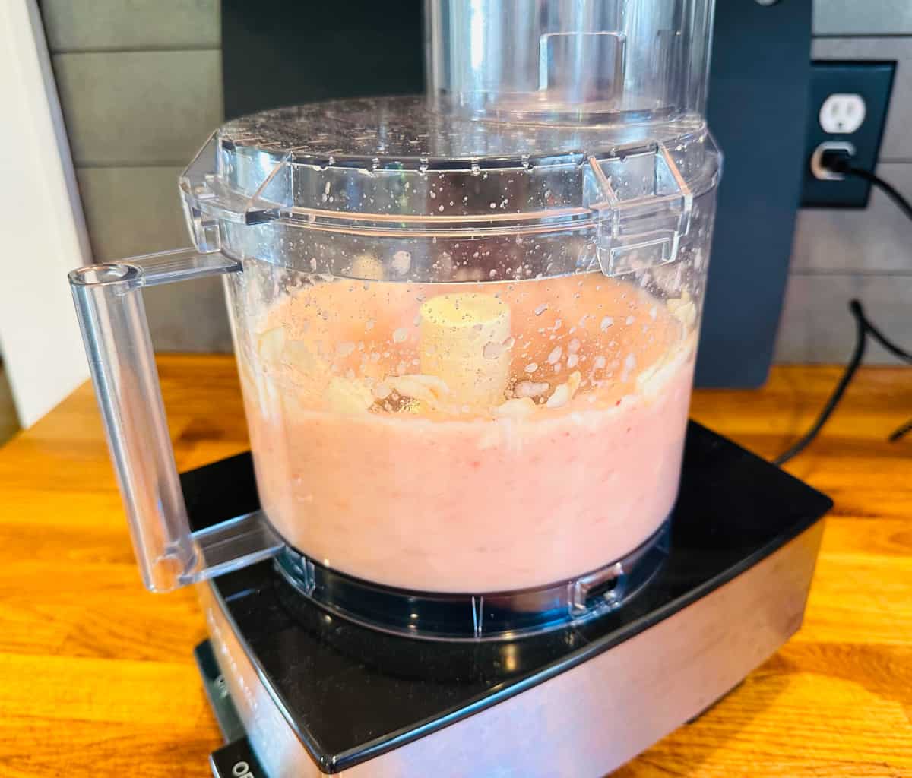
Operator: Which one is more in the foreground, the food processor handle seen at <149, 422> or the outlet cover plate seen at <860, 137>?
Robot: The food processor handle.
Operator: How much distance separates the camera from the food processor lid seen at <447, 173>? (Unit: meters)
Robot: The camera is 0.508 m from the food processor lid seen at <447, 173>.
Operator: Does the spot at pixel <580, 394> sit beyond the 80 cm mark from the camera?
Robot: No.
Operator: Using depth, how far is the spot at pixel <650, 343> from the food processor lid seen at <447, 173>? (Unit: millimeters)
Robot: My estimate is 129 mm.
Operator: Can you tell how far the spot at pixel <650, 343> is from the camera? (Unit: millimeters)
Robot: 561 mm or so.
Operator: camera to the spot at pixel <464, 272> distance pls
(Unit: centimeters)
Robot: I'd say 51.9 cm.
